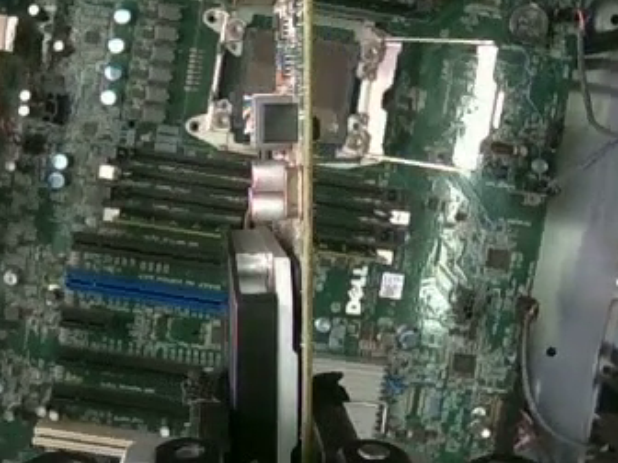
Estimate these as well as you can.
Of pixel (322, 65) and the gpu @ (262, 282), nearest the camera position is the gpu @ (262, 282).
The processor socket @ (335, 85) has a depth from the camera of 37.4 cm.
Of pixel (168, 322) and pixel (300, 241), the one sitting further away is pixel (168, 322).
The motherboard @ (100, 100) sits 36.0 cm from the camera.
Straight-line distance, pixel (484, 52) to pixel (300, 241): 22.5 cm.
